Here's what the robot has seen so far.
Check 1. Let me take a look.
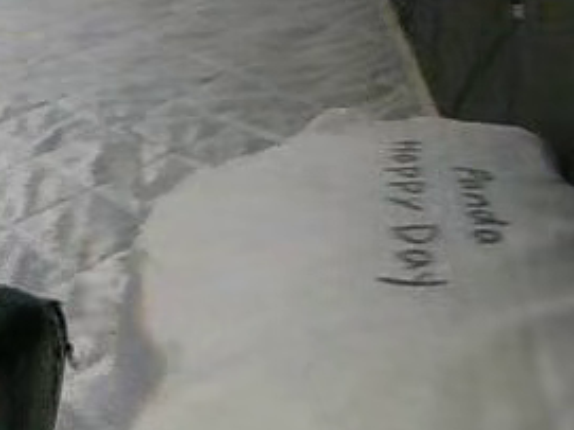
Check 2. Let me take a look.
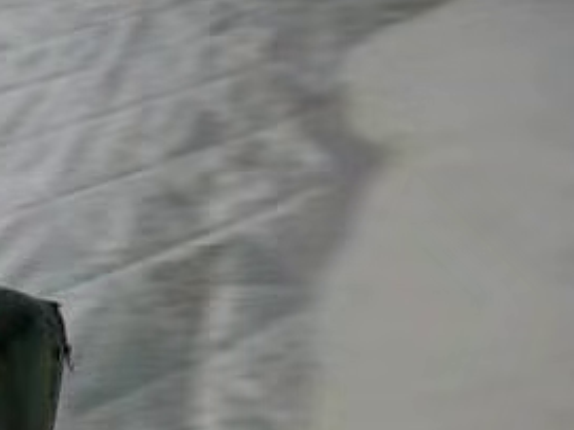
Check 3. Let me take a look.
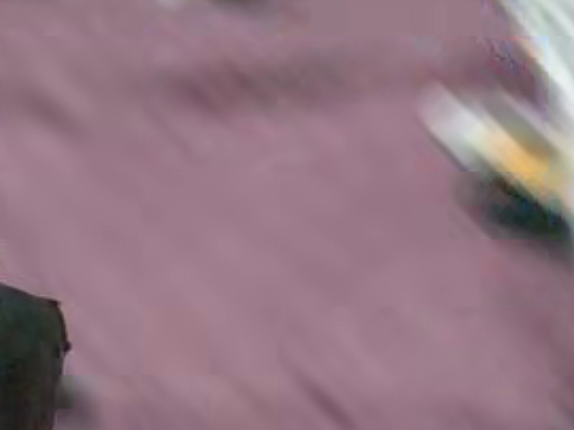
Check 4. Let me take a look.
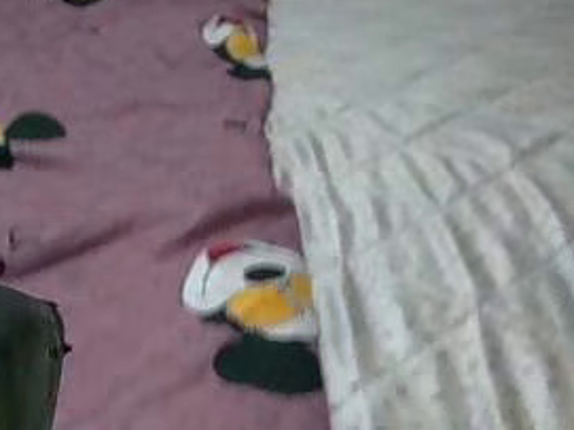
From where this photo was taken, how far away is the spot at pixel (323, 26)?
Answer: 105.3 cm.
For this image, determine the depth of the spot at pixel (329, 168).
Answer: 67.5 cm.
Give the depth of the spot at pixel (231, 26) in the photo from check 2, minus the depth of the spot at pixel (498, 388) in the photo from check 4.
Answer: 47.5 cm.
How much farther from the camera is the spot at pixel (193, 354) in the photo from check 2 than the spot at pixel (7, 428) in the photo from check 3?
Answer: 42.4 cm.
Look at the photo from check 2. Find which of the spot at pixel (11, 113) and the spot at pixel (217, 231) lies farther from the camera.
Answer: The spot at pixel (11, 113).
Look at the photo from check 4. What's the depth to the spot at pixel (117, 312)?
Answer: 45.5 cm.
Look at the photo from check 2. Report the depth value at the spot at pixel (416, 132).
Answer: 44.2 cm.
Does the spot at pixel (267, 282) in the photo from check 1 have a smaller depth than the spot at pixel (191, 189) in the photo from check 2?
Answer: Yes.
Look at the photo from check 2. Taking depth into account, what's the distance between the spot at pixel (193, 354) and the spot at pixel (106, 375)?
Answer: 5.2 cm.
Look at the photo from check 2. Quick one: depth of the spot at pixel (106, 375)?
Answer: 48.6 cm.
